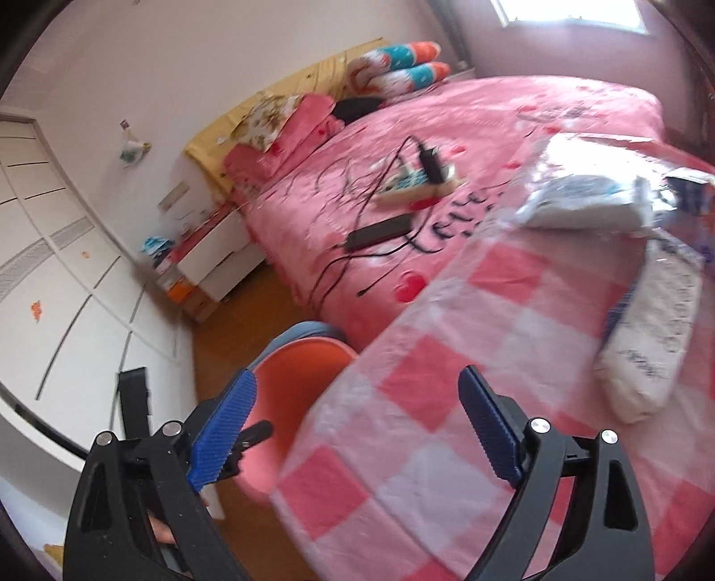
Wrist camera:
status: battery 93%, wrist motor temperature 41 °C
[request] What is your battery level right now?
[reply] 93%
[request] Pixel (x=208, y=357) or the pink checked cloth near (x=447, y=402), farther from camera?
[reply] I think pixel (x=208, y=357).
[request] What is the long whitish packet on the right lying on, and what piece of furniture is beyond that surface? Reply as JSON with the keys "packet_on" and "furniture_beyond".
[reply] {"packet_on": "checked tablecloth", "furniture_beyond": "bed"}
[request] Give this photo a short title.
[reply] Gripper in a Pink Bedroom
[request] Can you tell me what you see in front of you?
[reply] I see my open gripper jaws with blue pads over a table with a red and white checked cover and some packets, with a pink-covered bed holding cables and cushions behind it and white cupboards to the left.
